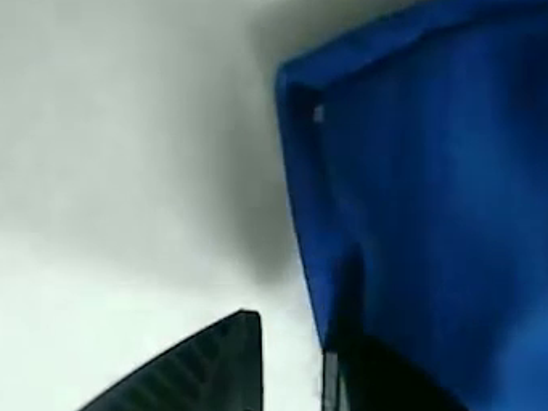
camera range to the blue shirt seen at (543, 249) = 0.110 m
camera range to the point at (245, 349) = 0.122 m
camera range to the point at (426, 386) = 0.109 m
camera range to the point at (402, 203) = 0.113 m
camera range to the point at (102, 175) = 0.122 m
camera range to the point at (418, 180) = 0.111 m
